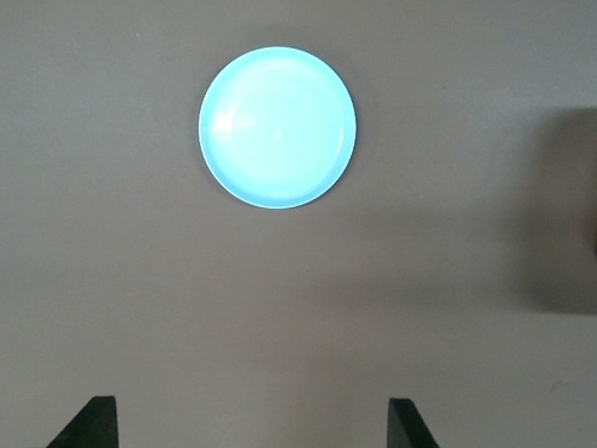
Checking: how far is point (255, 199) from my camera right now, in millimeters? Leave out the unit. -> 565
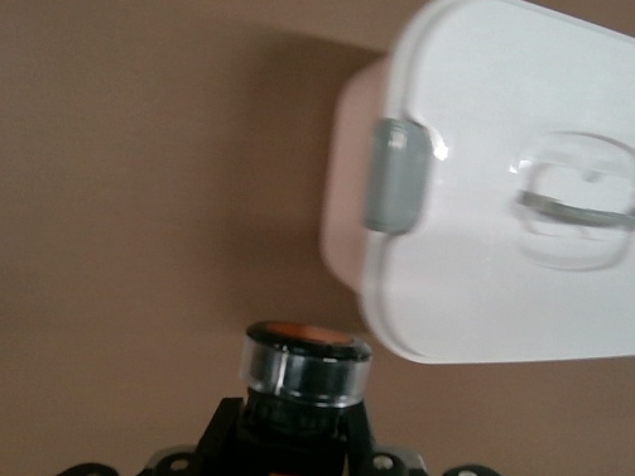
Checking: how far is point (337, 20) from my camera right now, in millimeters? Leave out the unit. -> 419
